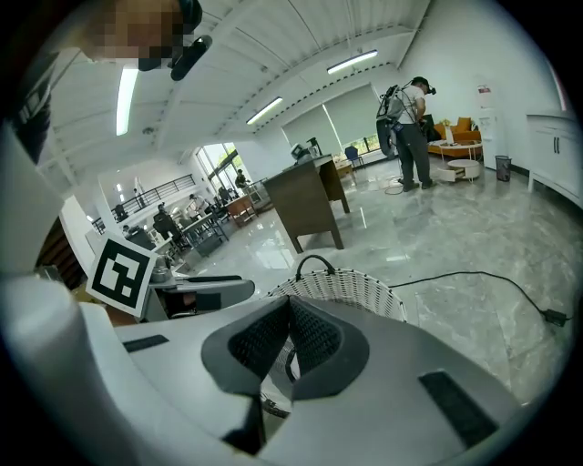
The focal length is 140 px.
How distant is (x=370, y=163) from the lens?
3.937 metres

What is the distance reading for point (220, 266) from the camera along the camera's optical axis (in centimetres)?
201.3

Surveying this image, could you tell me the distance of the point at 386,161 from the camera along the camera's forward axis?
3.612 m

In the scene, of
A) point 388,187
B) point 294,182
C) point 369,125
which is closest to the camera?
point 294,182

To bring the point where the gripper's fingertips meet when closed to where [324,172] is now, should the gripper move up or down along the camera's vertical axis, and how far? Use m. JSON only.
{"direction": "up", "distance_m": 0.765}

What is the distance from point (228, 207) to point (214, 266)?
6.527ft

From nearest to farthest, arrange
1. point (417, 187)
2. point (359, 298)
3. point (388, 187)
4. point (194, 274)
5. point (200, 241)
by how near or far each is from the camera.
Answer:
point (359, 298)
point (417, 187)
point (388, 187)
point (194, 274)
point (200, 241)

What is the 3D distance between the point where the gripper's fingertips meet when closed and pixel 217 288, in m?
0.094

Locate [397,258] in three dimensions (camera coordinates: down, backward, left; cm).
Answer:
(17.5, -77.1, -69.9)

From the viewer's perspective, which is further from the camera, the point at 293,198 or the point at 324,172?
the point at 324,172

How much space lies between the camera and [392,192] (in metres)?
1.619

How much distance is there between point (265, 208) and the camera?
14.076ft

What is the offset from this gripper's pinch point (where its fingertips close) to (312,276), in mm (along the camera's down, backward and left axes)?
(95, -346, -81)

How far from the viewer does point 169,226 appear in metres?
2.845

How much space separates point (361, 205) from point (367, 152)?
3.524 metres

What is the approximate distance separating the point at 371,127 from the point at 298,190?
14.820ft

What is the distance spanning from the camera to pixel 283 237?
194.8cm

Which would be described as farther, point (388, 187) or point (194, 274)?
point (194, 274)

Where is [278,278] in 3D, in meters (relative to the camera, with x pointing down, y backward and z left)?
(0.409, -1.199, 0.114)

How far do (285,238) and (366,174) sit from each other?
2818 mm

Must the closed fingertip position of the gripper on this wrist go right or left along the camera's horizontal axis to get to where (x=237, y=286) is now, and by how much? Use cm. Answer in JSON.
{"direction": "left", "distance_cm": 6.2}

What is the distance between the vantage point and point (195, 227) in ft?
8.605

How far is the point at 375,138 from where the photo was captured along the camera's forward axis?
3.538 meters

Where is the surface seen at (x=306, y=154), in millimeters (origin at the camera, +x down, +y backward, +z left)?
(-1557, -2534, -307)

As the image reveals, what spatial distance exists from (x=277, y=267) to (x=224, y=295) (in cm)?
124.2

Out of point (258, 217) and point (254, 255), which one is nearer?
point (254, 255)

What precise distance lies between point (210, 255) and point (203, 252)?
0.270 metres
